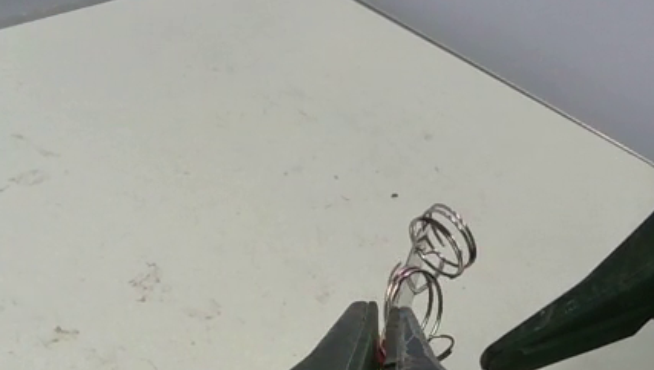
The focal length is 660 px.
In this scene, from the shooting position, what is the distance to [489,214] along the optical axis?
0.62 m

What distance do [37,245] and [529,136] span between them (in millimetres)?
506

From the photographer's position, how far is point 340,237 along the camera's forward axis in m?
0.56

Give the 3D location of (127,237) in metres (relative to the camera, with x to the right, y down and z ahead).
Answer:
(-0.149, 0.041, 0.523)

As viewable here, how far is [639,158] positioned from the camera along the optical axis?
2.453 feet

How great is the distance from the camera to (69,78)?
671mm

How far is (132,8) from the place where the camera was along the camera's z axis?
797 millimetres

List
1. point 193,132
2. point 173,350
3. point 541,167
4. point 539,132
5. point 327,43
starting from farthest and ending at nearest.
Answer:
point 327,43 > point 539,132 > point 541,167 > point 193,132 > point 173,350

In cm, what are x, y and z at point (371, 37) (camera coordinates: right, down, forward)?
(5.9, -18.4, 85.2)

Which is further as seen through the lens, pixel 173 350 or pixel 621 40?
pixel 621 40

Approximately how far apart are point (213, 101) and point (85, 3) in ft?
0.79

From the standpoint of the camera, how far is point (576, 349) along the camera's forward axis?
20.9 cm

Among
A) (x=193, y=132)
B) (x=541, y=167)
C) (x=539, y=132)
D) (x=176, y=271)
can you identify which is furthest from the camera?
(x=539, y=132)

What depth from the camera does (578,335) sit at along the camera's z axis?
0.650 feet

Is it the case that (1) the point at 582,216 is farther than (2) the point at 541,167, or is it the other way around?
(2) the point at 541,167

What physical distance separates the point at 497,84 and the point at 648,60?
0.18m

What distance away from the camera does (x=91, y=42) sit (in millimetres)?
728

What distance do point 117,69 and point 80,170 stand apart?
16.1cm

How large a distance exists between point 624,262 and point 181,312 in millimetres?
353

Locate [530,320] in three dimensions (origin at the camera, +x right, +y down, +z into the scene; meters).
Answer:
(0.062, 0.041, 0.195)

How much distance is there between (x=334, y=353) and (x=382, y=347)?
2.7cm

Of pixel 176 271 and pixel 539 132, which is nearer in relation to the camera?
pixel 176 271

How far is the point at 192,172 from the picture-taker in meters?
0.59
